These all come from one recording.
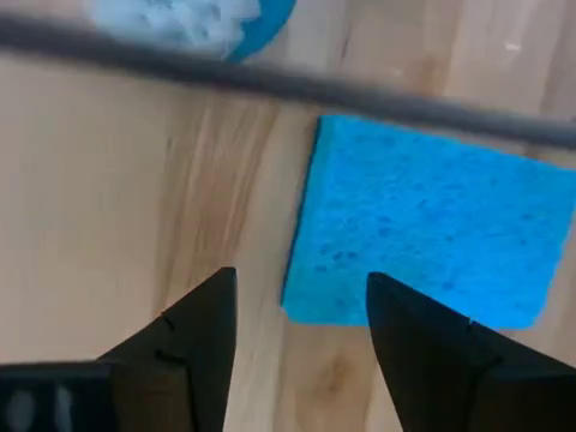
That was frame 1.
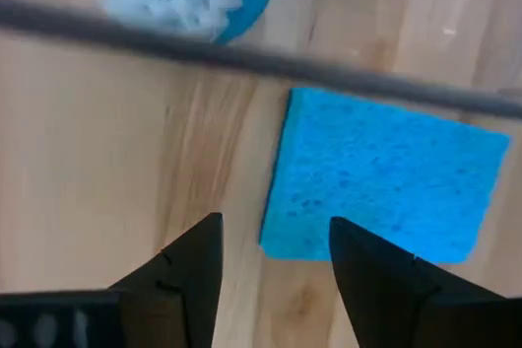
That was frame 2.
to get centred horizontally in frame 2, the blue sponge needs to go left.
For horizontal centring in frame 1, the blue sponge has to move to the left.
